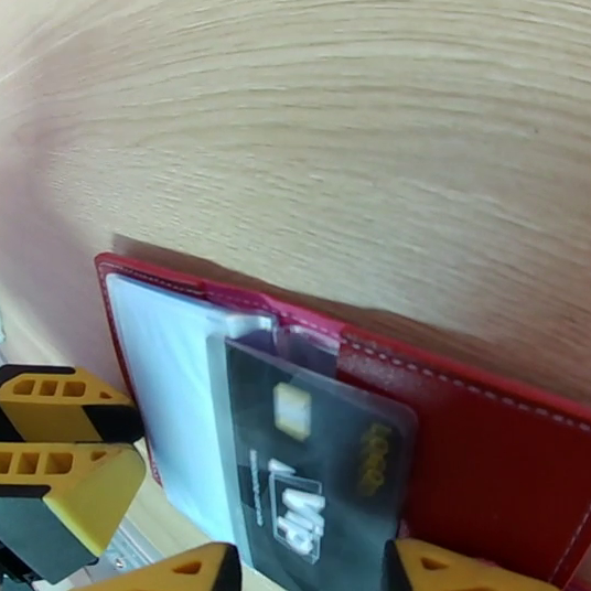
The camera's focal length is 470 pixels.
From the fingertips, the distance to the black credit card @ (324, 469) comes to 2 centimeters.
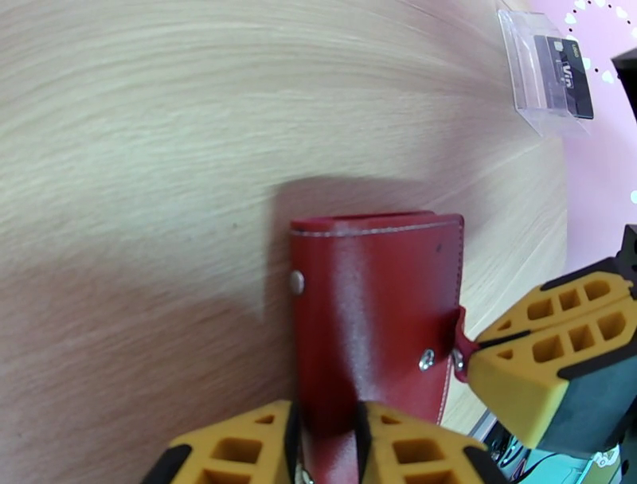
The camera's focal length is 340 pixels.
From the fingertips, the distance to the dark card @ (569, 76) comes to 34 centimeters.
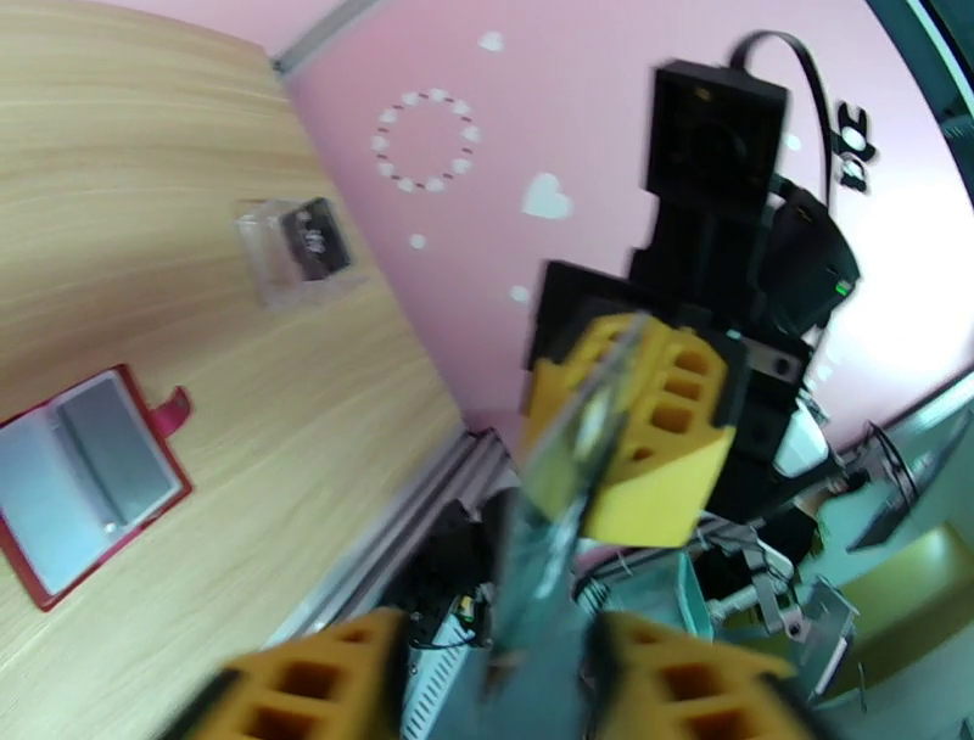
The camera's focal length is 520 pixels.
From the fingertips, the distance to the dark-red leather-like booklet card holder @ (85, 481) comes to 28 centimeters.
